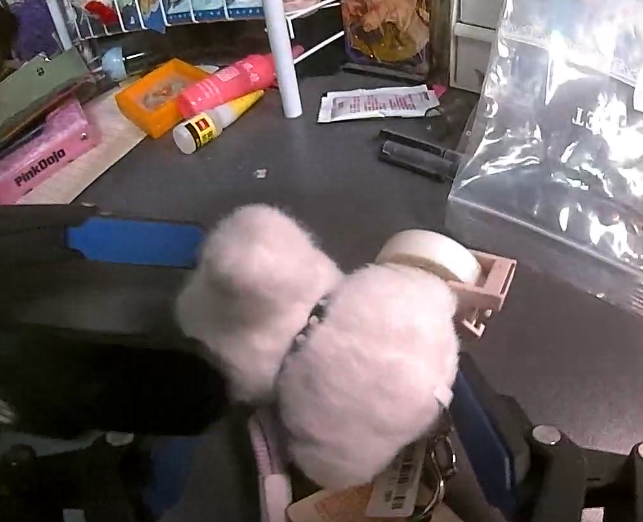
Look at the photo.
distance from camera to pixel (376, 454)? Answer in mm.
91
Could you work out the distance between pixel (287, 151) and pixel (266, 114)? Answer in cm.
5.6
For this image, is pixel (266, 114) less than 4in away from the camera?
no
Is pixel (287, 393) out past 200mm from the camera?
no
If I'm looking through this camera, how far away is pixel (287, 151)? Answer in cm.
23.5
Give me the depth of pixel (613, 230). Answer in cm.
13.5
